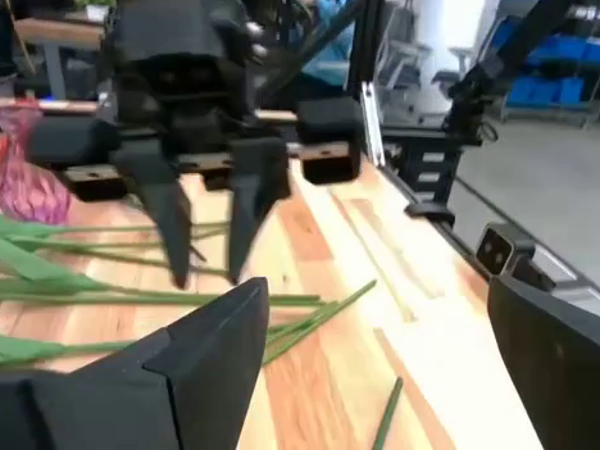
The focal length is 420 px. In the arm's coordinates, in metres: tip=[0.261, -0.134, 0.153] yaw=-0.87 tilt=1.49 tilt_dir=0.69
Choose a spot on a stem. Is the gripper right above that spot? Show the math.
Stem: at (398, 385)
Where the gripper would land: below the picture
Offset right in the picture ≈ 0.051 m
Offset up in the picture ≈ 0.124 m
Picture right, in the arm's axes = (cos(yaw), sin(yaw)) = (cos(-0.87), sin(-0.87)) = (0.645, -0.764)
Picture up, in the arm's axes = (-sin(yaw), cos(yaw)) = (0.764, 0.645)
Move = offset right × picture right + offset up × picture up = 0.051 × (0.645, -0.764) + 0.124 × (0.764, 0.645) = (0.128, 0.041) m
New position = tip + move = (0.261, -0.134) + (0.128, 0.041) = (0.389, -0.093) m
Length of the move = √(0.128² + 0.041²) = 0.134 m
Lined up (within 0.02 m)? 0.134 ≥ 0.02, so no
